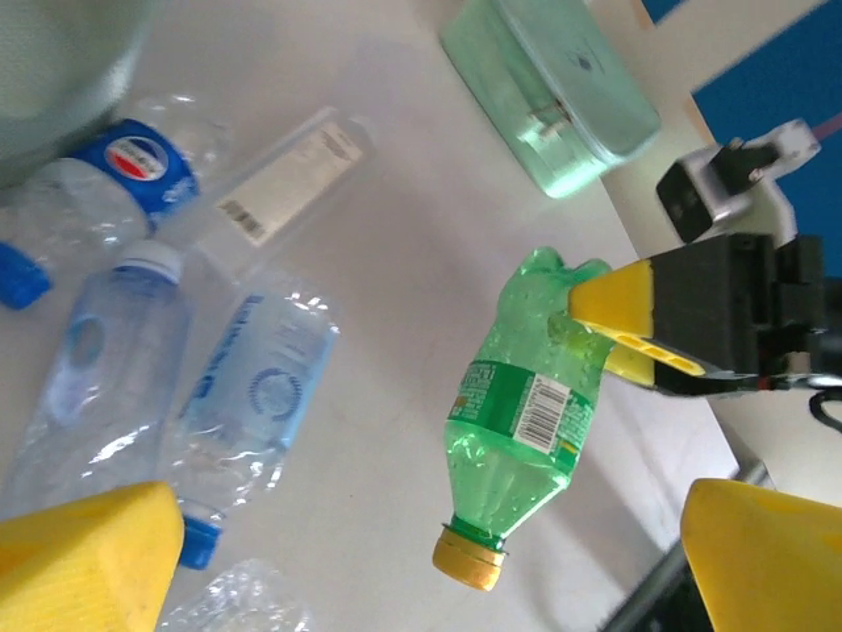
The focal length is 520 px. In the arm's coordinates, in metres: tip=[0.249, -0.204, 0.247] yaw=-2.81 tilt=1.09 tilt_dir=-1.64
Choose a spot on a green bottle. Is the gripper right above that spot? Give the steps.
Green bottle: pixel (519, 421)
Spot straight below the gripper: (156, 568)
Error right in the picture: about 0.100 m
Error up in the picture: about 0.052 m
Picture right, in the arm's axes = (cos(yaw), sin(yaw)) = (cos(-2.81), sin(-2.81)) = (-0.946, -0.326)
Picture up, in the arm's axes = (-sin(yaw), cos(yaw)) = (0.326, -0.946)
Move = error right * picture right + error up * picture up = 0.100 * (-0.946, -0.326) + 0.052 * (0.326, -0.946) = (-0.078, -0.082) m
New position = tip + move = (0.249, -0.204) + (-0.078, -0.082) = (0.171, -0.286) m
Distance to move = sqrt((-0.078)^2 + (-0.082)^2) = 0.113 m
Lined up (within 0.02 m)? 0.113 >= 0.02, so no
